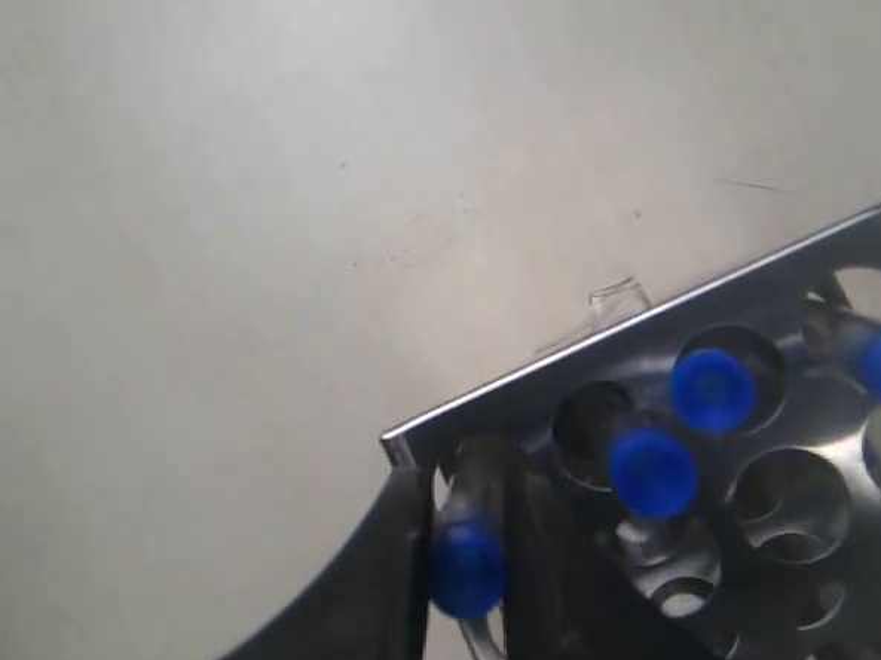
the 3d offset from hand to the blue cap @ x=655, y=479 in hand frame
right by 2.7cm, up by 1.3cm, back by 0.8cm
